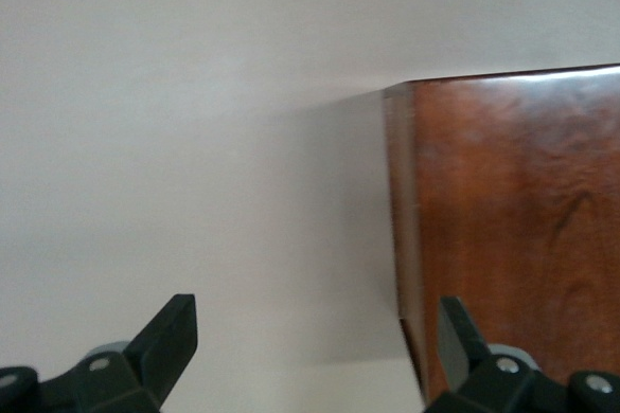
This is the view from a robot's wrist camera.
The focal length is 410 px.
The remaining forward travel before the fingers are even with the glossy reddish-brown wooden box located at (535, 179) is 8.6 inches.
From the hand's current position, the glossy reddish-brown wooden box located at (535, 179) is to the right.
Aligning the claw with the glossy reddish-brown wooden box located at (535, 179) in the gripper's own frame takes 7.4 inches right and 1.1 inches up.
